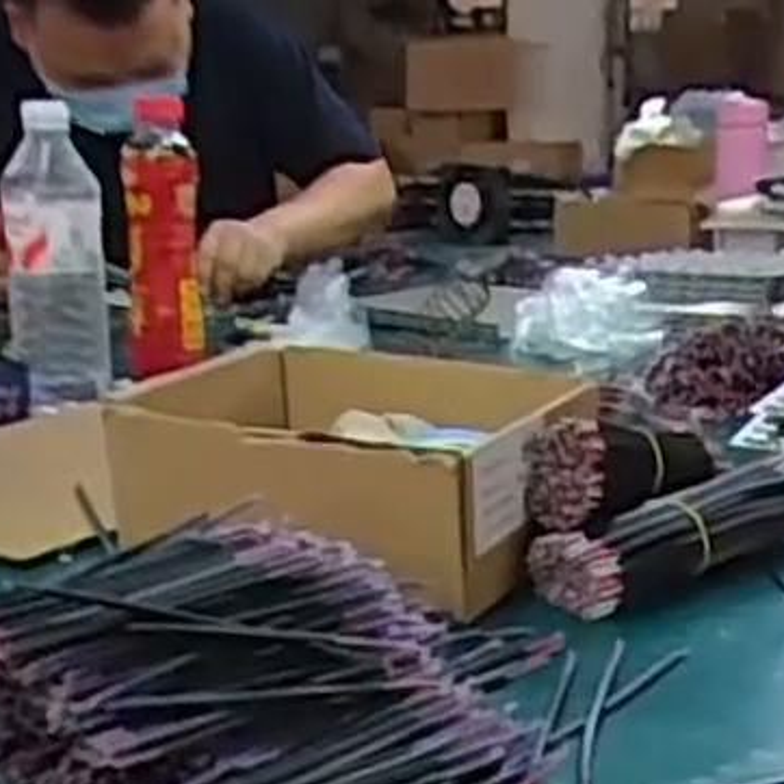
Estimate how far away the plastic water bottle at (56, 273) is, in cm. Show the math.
Edge pixels: (42, 98), (62, 405)
Actual size ≈ 23.6 cm
Size in pixels = √((62 - 42)² + (405 - 98)²) = 308 px
Focal length ≈ 1470 px
Distance = focal length · actual size / size in pixels = 1470 · 23.6 / 308 = 112.6 cm
